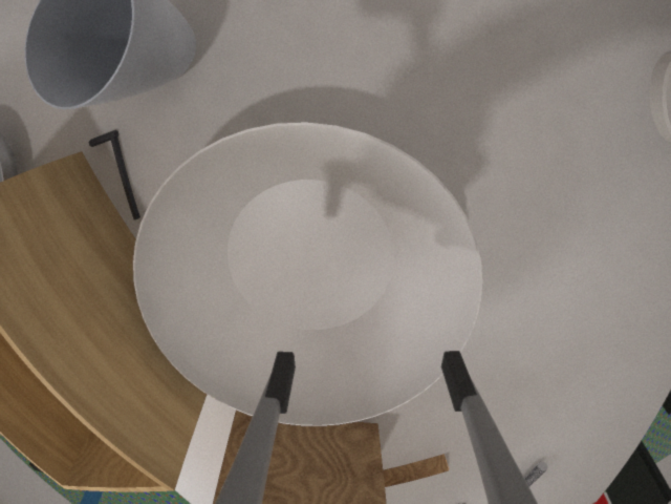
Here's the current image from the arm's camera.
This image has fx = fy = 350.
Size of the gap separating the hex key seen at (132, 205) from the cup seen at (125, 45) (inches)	1.8
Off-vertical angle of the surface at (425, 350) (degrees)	28
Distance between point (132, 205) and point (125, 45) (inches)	4.9
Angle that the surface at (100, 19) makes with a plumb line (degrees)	7
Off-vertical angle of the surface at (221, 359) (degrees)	31
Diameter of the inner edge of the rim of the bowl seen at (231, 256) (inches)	8.6
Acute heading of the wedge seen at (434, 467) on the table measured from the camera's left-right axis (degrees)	22
